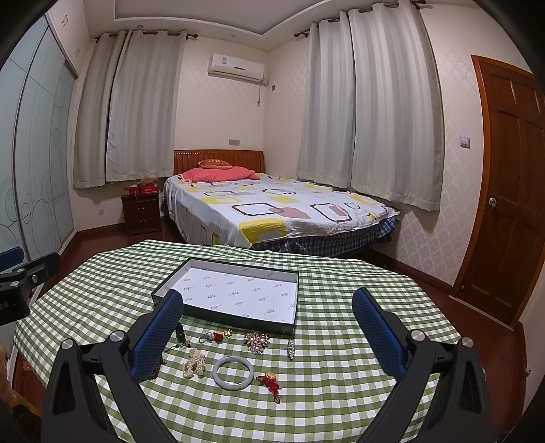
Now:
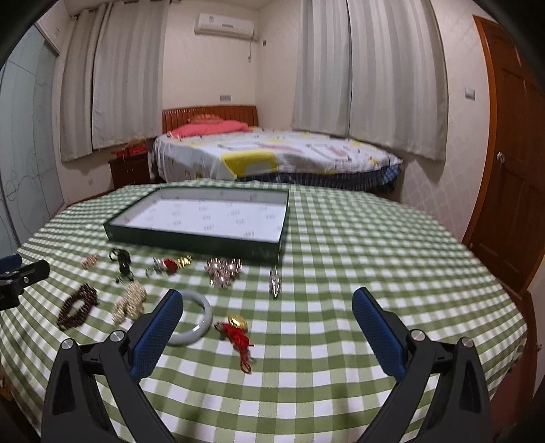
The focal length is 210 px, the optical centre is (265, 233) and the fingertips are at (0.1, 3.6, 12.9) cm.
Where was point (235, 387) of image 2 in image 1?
[272, 411]
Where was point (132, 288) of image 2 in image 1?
[195, 354]
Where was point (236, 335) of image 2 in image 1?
[271, 383]
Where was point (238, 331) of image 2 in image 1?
[271, 381]
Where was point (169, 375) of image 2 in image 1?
[232, 407]
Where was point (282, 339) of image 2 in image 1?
[296, 385]
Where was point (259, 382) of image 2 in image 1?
[285, 407]
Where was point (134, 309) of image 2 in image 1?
[201, 369]
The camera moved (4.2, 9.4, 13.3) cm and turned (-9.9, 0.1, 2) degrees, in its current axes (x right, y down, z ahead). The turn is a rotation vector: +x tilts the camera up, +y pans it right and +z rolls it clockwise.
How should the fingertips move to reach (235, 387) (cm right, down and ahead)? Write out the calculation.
In image 1: (272, 411)
Lens distortion: too large to triangulate
Estimated depth ~ 13.6 cm
Right of the camera ~ -2.5 cm
Down from the camera ~ 12.5 cm
From the fingertips = (right, down, depth) - fingertips = (-2.5, 12.5, 13.6) - (0.1, 3.6, 12.9) = (-2.6, 8.9, 0.7) cm
If I closed now, would that point be between the fingertips? no
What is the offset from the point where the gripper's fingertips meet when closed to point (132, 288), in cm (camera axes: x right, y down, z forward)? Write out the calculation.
In image 1: (195, 354)
Lens distortion: too large to triangulate
Estimated depth ~ 20.4 cm
Right of the camera ~ -15.7 cm
Down from the camera ~ 6.4 cm
From the fingertips = (right, down, depth) - fingertips = (-15.7, 6.4, 20.4) - (0.1, 3.6, 12.9) = (-15.8, 2.8, 7.5) cm
If I closed now, would that point be between the fingertips? no
